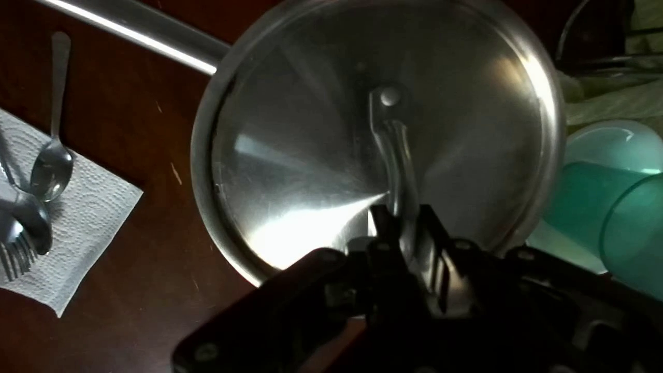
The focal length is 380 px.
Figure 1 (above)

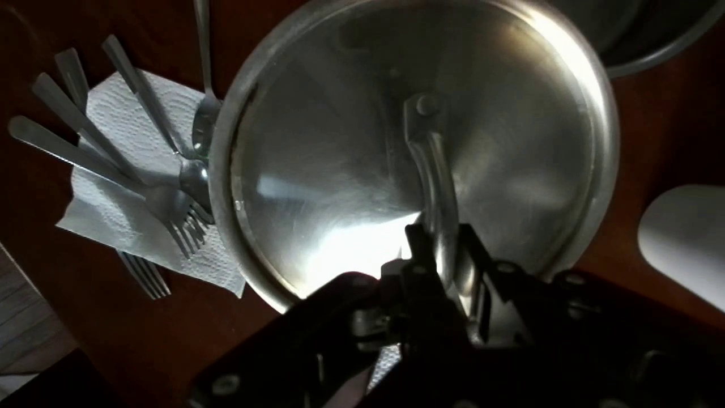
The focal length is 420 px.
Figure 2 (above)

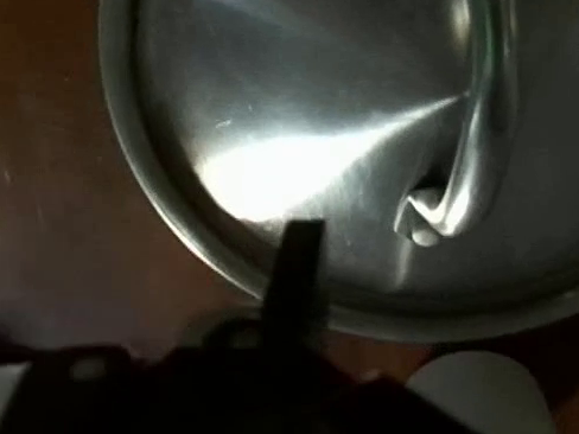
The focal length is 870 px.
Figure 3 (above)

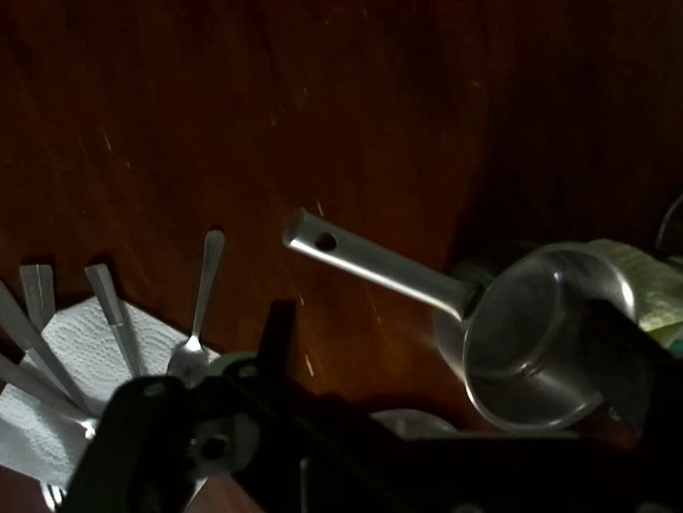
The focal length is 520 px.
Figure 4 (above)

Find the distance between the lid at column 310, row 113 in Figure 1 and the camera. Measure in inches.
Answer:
7 in
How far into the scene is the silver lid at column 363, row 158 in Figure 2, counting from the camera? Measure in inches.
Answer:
7 in
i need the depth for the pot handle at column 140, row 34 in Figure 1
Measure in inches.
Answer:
9 in
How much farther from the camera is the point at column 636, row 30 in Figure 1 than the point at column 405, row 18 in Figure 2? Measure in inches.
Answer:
6 in
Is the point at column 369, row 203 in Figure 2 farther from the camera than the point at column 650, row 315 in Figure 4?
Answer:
No
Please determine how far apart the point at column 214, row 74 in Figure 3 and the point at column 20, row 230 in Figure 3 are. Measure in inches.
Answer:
8 in
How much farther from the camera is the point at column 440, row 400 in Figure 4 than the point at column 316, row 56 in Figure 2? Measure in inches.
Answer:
12 in
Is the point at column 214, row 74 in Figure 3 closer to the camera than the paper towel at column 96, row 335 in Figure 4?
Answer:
Yes
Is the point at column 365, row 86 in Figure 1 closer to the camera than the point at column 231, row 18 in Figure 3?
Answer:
Yes
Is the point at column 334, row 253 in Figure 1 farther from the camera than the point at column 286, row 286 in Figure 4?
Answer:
No
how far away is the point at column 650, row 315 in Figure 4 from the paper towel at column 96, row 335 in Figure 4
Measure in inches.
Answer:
17 in
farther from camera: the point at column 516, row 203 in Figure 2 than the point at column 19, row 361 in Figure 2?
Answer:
No
